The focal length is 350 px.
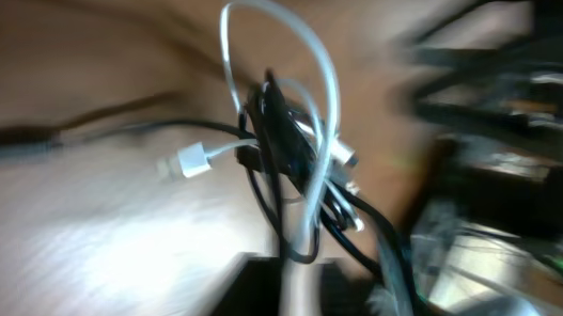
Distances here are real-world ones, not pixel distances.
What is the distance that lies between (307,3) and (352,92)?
0.08 meters

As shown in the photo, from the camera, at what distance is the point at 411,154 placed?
1.185ft

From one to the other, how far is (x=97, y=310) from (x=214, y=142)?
11.4cm

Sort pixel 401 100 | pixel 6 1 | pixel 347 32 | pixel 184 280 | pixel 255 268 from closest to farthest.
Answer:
pixel 255 268
pixel 6 1
pixel 184 280
pixel 347 32
pixel 401 100

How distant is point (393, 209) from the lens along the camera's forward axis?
0.36 meters

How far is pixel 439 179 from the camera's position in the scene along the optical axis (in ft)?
1.26

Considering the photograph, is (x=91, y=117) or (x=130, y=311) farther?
(x=130, y=311)

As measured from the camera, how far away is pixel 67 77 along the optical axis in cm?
16.8

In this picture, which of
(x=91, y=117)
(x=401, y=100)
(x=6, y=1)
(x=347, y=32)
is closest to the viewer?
(x=6, y=1)

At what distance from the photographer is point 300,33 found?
9.80 inches

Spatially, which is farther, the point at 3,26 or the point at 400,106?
the point at 400,106

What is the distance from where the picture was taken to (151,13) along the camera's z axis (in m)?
0.19

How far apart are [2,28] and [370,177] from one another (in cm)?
27.7

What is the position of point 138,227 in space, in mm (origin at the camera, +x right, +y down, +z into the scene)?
(-82, 40, 201)

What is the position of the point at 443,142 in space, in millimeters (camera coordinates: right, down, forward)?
(190, -18, 398)

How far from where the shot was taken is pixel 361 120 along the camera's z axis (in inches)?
12.00

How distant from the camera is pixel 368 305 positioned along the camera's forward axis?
0.217 feet

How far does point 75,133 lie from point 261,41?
0.12 meters

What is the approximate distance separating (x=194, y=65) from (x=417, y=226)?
287mm

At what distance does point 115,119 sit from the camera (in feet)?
0.60

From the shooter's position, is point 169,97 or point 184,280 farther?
point 184,280

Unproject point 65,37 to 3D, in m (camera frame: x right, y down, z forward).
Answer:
(-0.102, -0.057, 0.165)
